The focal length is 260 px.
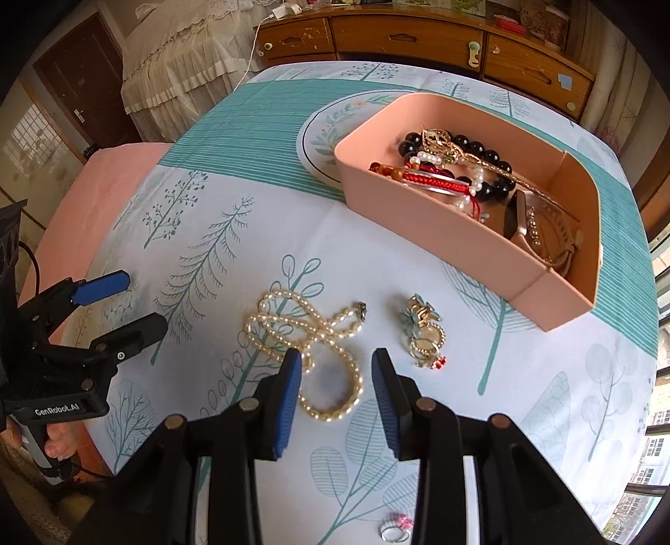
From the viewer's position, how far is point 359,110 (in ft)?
0.770

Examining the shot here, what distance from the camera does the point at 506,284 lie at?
0.124 metres

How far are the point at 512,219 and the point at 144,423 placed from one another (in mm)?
314

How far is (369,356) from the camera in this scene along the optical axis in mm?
139

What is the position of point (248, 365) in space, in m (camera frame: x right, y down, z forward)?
(-0.055, 0.048, 0.149)

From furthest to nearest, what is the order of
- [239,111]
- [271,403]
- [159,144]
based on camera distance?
[159,144]
[239,111]
[271,403]

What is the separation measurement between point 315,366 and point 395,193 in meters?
0.107

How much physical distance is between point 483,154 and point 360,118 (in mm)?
132

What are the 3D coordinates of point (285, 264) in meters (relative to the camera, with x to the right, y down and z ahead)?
(-0.034, -0.017, 0.172)

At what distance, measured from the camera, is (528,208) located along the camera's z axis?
14.6cm

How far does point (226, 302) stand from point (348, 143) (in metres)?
0.136

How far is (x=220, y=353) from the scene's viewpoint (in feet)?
0.507

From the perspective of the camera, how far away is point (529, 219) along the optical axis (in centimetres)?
14.4

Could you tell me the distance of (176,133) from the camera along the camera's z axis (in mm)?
1198

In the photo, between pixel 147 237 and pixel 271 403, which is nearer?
pixel 271 403

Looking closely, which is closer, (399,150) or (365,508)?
(365,508)

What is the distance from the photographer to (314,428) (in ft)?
0.421

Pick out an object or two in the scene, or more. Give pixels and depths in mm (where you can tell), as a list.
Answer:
- pink box (440, 218): 123 mm
- pearl necklace (310, 336)
- pink stone (396, 529)
